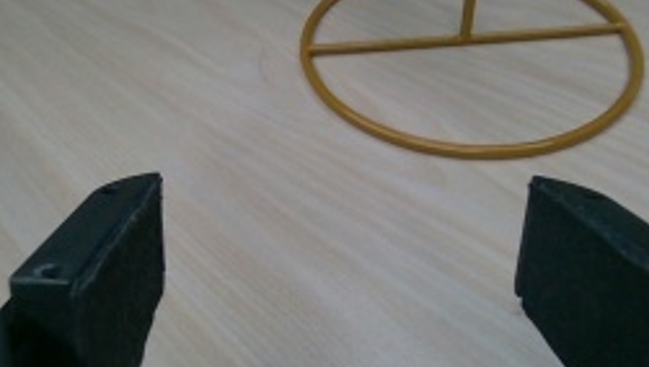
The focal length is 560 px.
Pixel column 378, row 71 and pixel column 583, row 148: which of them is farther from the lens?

pixel column 378, row 71

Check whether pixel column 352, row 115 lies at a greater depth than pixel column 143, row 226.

yes

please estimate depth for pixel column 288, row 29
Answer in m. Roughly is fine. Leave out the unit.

0.30

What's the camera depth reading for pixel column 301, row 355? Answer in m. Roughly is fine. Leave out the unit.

0.18

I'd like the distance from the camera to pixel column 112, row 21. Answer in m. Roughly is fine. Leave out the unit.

0.31

